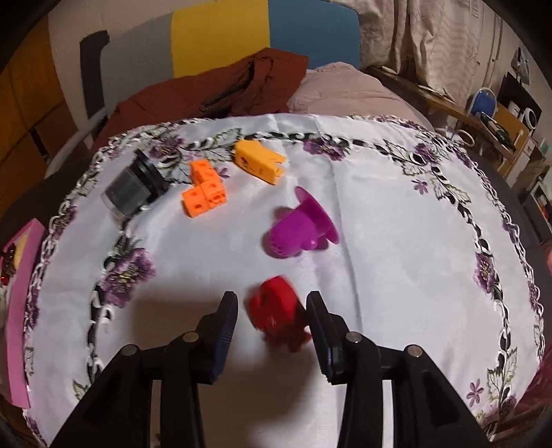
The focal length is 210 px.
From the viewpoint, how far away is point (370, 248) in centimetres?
18.1

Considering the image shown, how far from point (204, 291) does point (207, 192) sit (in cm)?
9.3

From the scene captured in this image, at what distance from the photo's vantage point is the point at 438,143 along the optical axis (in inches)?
12.62

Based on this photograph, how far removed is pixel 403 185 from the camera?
0.767 feet

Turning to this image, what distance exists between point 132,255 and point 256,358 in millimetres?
145

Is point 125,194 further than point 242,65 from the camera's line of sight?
No

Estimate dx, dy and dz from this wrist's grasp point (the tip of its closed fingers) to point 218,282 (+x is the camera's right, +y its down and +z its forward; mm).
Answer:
(-42, -4, 33)

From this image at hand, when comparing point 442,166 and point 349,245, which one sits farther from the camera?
point 442,166

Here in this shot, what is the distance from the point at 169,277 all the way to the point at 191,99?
555 millimetres

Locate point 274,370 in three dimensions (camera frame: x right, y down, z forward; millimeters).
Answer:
(3, 88, 125)

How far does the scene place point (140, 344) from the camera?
12.9 cm

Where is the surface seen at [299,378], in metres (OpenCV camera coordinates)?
(0.020, 0.094, 0.121)

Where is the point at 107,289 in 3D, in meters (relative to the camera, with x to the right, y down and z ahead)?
(-0.152, 0.045, 0.150)

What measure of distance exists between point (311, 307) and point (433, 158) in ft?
1.239

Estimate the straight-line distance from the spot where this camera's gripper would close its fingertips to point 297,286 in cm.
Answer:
3.7

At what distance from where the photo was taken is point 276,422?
101 millimetres

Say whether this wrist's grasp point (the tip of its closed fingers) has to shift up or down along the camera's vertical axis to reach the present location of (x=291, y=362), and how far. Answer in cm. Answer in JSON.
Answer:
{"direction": "down", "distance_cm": 4.7}

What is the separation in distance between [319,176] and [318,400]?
222 millimetres

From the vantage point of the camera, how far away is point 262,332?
0.141m

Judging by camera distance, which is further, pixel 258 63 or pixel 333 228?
pixel 258 63

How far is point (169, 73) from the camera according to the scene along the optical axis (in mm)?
570

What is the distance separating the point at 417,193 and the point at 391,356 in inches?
9.52

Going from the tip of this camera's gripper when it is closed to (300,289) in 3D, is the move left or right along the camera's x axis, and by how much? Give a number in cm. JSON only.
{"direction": "right", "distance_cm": 2.2}

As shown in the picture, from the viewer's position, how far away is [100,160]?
27.9 centimetres

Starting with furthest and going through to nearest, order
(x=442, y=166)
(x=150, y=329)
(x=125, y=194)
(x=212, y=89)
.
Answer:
1. (x=212, y=89)
2. (x=442, y=166)
3. (x=125, y=194)
4. (x=150, y=329)

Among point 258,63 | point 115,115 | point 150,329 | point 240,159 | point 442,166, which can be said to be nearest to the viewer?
point 150,329

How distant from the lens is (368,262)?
0.569 feet
